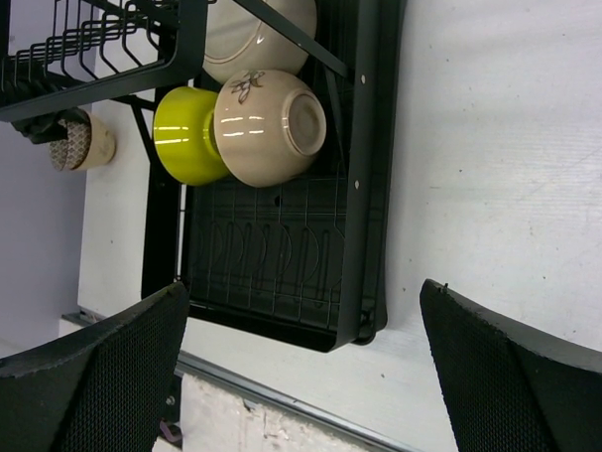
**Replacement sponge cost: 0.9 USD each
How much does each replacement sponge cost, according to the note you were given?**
Each replacement sponge costs 0.9 USD.

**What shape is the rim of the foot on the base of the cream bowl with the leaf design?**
Round, like a ring

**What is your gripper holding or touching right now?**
My gripper isn't holding anything.

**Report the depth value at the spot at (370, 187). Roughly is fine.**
It's about 377 millimeters away.

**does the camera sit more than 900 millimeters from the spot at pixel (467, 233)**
No.

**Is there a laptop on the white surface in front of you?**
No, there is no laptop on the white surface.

